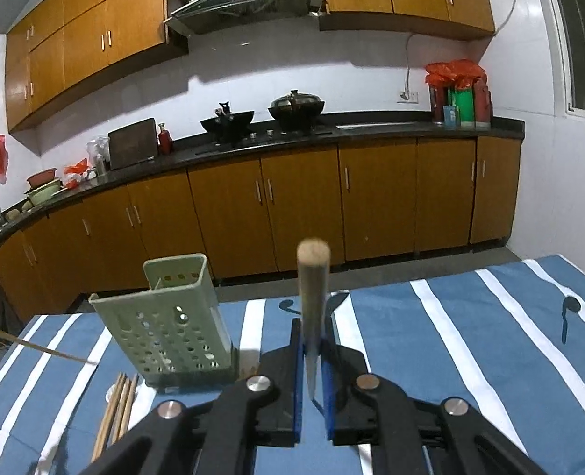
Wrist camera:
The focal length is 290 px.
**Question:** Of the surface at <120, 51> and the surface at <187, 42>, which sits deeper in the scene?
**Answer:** The surface at <187, 42>

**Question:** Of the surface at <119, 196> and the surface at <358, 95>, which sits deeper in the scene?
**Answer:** The surface at <358, 95>

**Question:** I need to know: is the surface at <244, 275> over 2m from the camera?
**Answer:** No

